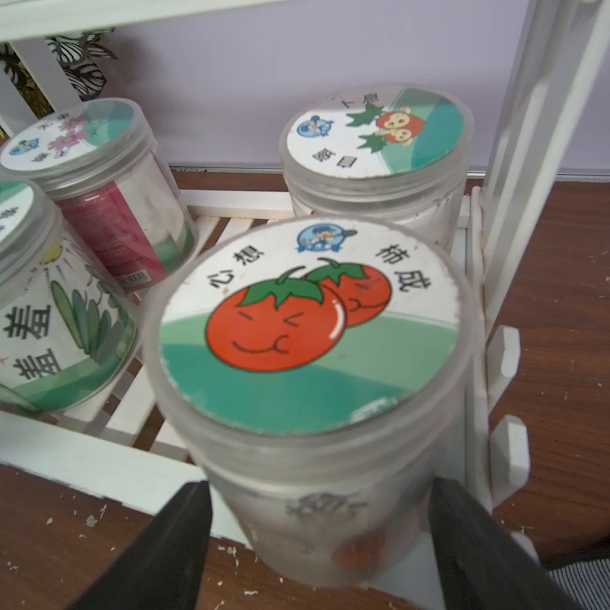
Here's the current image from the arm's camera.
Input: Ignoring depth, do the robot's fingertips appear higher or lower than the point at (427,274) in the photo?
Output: lower
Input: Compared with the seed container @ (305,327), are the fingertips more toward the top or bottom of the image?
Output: bottom
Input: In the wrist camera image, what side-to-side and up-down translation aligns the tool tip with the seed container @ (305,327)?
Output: left by 0.2 inches, up by 1.9 inches
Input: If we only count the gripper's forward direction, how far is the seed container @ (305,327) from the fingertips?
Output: about 0.3 inches
